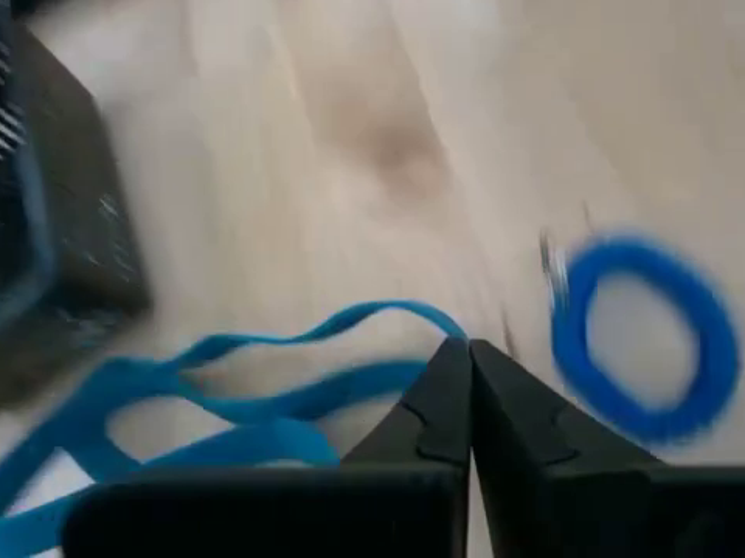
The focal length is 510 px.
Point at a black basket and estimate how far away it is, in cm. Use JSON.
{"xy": [39, 289], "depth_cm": 14.5}
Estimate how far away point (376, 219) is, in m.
0.18
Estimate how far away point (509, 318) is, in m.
0.15
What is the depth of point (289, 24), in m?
0.22
